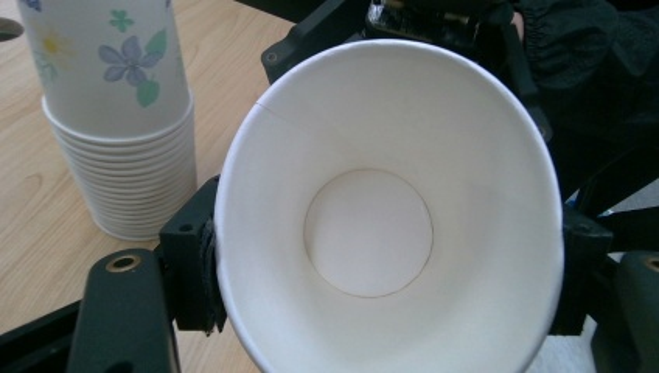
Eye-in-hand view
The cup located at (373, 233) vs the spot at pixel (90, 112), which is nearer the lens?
the cup located at (373, 233)
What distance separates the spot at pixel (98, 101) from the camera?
154 mm
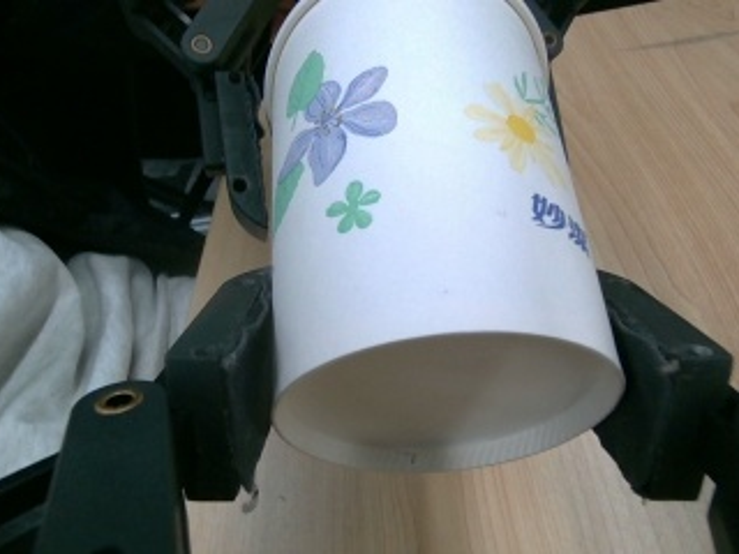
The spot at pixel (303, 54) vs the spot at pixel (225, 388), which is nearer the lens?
the spot at pixel (225, 388)
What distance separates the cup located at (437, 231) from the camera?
67 mm
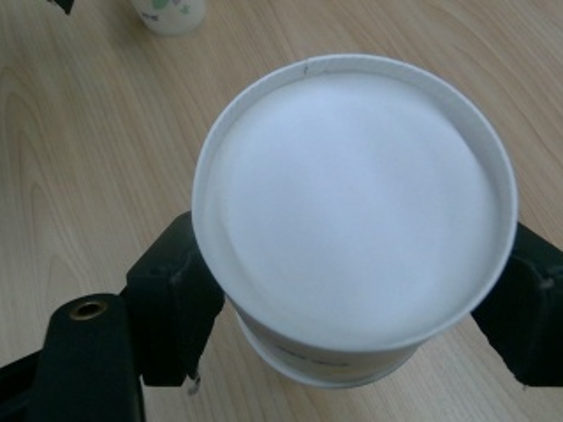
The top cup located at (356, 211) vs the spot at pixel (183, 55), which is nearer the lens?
the top cup located at (356, 211)
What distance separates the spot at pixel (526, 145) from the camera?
257 mm
